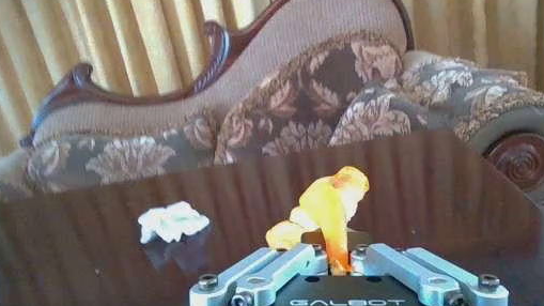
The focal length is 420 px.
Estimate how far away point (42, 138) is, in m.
1.71
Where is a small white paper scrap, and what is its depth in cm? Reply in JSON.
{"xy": [173, 220], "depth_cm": 44.6}
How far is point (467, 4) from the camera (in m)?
2.24
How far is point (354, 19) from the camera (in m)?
1.65
